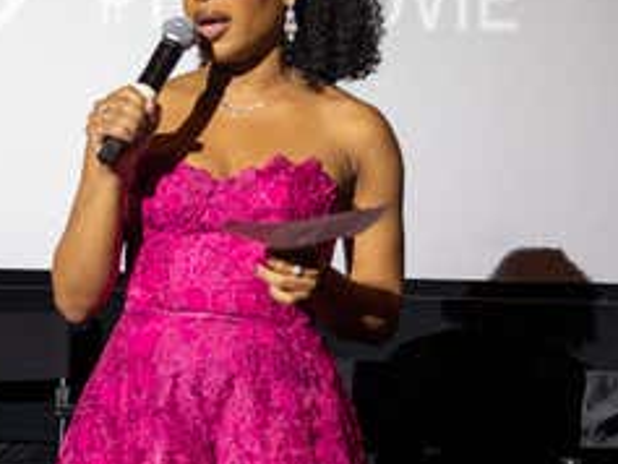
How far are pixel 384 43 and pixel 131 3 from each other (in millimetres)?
622

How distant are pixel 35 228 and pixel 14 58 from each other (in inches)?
16.5

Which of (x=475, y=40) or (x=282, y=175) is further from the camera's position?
(x=475, y=40)

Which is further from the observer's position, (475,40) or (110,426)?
(475,40)

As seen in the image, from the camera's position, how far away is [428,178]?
11.9ft

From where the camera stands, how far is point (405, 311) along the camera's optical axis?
3605 mm

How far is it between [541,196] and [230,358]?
1.88 metres

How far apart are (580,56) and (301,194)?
1.88 meters

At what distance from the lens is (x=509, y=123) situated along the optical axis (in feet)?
12.0

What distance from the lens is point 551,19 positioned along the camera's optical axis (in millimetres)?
3693

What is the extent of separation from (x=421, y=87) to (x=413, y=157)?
0.17m

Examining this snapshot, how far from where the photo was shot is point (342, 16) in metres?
2.24

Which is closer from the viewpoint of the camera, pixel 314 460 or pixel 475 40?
pixel 314 460

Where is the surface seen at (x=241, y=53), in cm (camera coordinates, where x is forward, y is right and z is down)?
(205, -9, -24)

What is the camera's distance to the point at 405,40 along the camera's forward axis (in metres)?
3.66

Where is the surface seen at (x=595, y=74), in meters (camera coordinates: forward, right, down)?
(3.69, 0.68, -0.38)

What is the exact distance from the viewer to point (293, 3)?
2.16 metres

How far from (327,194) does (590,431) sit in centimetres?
162

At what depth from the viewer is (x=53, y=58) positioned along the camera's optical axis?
11.9 feet

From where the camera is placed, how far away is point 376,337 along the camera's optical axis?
6.96 ft

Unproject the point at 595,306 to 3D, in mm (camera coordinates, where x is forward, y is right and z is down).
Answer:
(3633, 676, 179)
